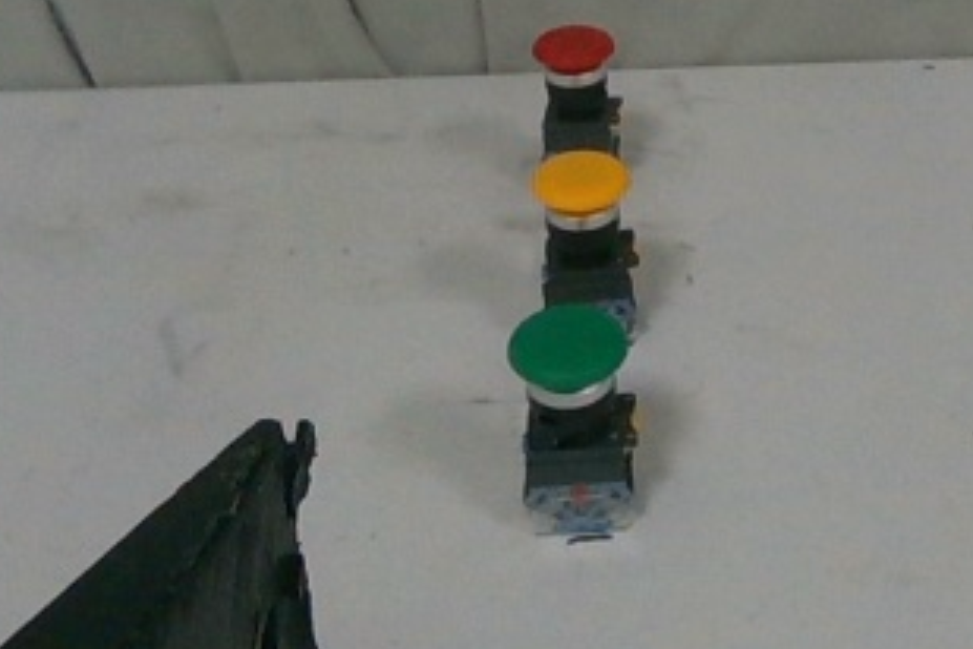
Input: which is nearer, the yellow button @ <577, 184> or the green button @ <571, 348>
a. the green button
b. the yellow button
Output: a. the green button
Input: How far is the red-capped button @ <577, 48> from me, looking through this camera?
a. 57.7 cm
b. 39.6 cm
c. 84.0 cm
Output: a. 57.7 cm
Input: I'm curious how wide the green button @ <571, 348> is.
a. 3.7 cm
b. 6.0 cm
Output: a. 3.7 cm
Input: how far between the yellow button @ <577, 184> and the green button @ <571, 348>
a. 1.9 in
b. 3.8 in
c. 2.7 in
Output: b. 3.8 in
